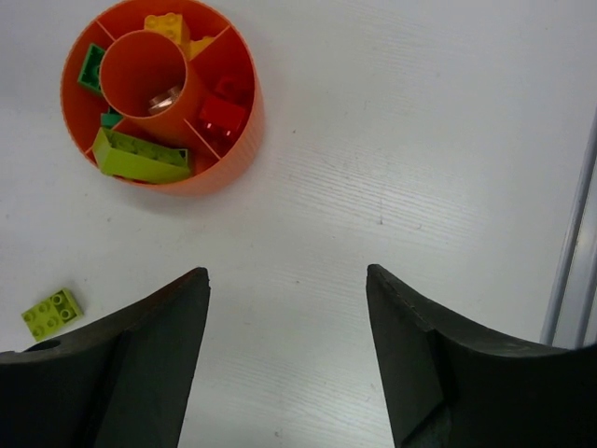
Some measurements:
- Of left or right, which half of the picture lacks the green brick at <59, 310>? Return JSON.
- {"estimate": "right"}
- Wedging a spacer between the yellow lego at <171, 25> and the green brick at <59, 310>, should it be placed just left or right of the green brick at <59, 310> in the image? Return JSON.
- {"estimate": "right"}
